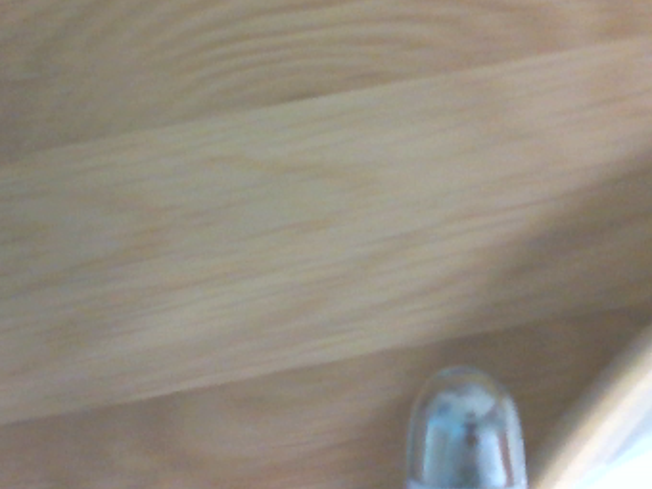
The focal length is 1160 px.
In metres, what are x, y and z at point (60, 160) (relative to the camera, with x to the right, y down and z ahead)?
(-0.051, -0.016, 0.221)

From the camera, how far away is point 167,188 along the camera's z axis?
22.3 cm

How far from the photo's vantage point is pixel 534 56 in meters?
0.230

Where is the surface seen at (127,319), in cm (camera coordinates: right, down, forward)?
(-3.8, 1.4, 22.2)

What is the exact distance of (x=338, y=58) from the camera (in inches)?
8.91

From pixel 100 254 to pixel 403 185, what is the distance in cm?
6.0

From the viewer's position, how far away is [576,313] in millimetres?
228

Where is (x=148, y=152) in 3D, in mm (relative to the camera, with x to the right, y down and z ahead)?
(-34, -18, 223)

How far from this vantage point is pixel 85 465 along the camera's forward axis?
0.722ft

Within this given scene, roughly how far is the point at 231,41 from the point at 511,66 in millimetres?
55

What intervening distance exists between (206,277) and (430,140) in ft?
0.167

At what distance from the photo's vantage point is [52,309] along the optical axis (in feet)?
0.724

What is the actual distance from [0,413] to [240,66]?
0.266 feet

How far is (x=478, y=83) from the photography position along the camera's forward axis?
0.751 feet

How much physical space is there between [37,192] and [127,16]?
0.127 feet

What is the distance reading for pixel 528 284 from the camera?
0.748 ft

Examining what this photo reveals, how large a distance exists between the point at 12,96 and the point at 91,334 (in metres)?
0.049

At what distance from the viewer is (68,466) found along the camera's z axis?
0.721 ft
